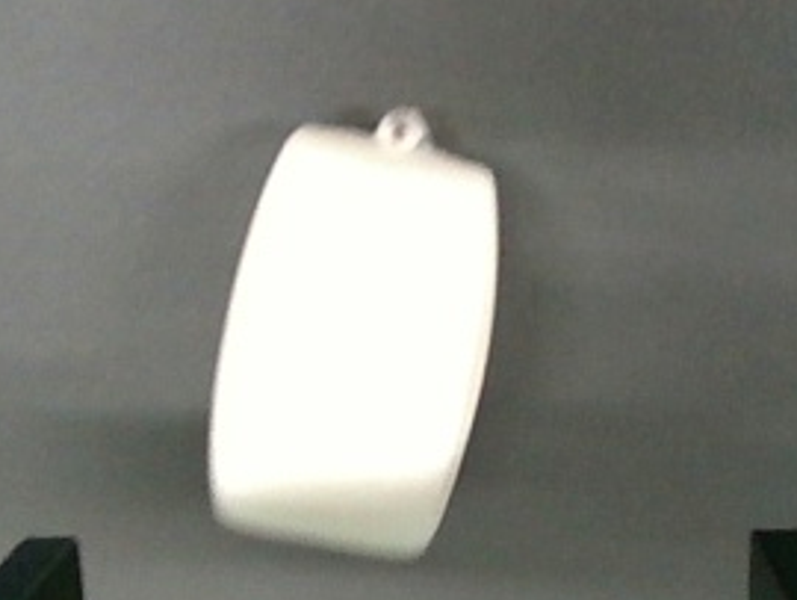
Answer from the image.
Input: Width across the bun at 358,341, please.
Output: Close to 36 mm.
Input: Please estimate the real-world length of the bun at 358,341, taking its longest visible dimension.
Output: Estimated 65 mm.
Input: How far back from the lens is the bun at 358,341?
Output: About 154 mm.
